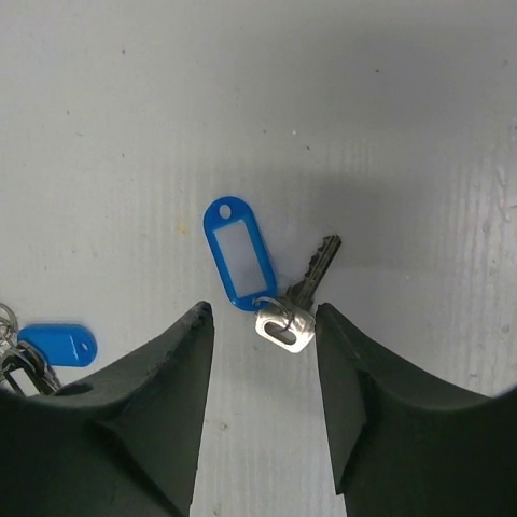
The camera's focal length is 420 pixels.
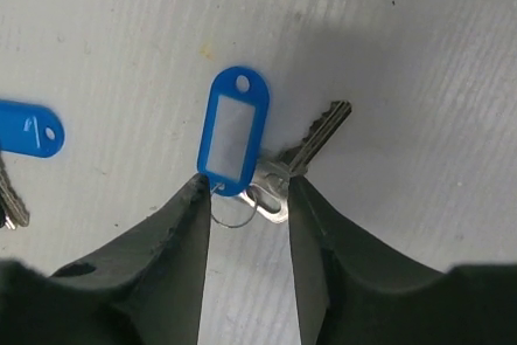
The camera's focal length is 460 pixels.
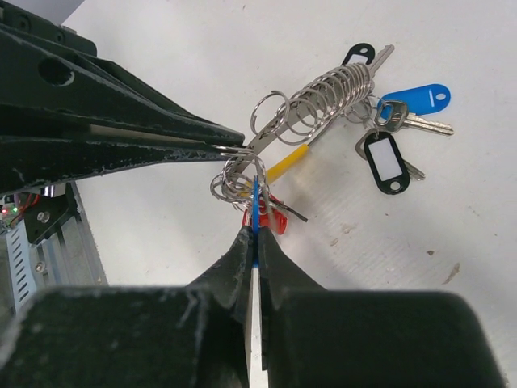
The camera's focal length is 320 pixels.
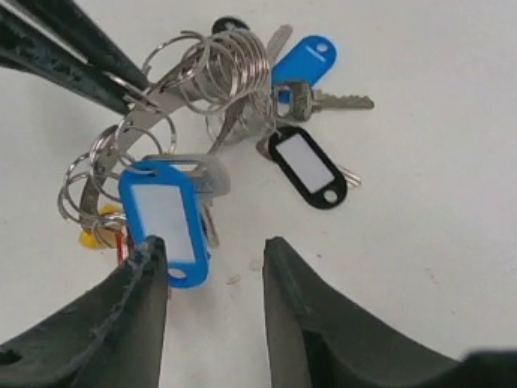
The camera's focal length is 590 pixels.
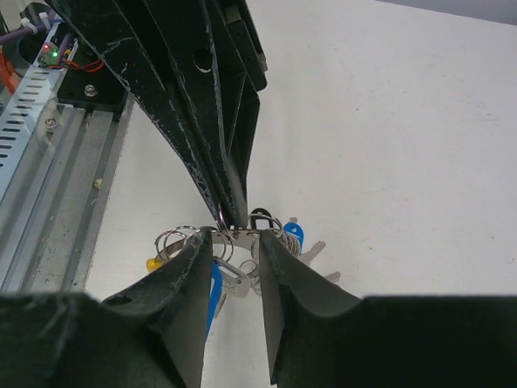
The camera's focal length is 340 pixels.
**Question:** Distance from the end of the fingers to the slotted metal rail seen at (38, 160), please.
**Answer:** around 27.0 cm

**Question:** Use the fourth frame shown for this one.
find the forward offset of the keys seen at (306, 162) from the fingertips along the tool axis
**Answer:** around 10.6 cm

